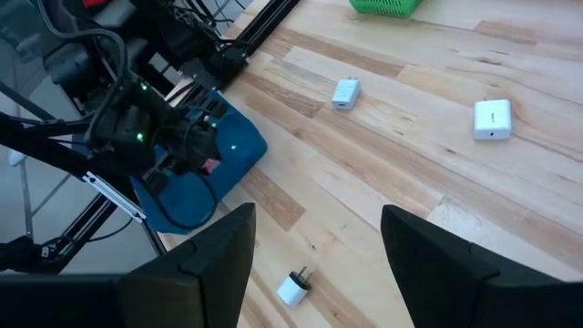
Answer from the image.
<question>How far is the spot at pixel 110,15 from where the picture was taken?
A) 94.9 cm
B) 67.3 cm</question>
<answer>A)</answer>
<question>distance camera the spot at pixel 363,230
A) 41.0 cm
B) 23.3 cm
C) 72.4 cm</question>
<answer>A)</answer>
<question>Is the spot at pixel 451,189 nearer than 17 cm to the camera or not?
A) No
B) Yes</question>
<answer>A)</answer>
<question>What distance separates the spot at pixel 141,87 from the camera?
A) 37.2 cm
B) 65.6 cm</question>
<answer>A)</answer>
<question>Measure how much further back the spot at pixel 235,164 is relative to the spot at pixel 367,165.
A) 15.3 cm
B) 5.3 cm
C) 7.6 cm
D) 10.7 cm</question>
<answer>C)</answer>
